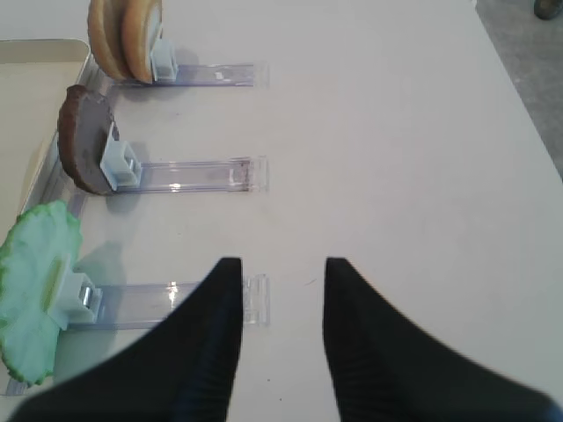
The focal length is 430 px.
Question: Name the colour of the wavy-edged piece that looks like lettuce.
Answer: Light green

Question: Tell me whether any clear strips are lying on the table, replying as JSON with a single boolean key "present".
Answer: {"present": true}

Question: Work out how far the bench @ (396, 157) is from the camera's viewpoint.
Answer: 395 mm

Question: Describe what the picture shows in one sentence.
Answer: A black two-fingered gripper is above a white table, with toy-like burger pieces held by white blocks beside clear strips on the left.

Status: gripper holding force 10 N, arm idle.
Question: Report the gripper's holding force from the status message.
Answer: 10 N

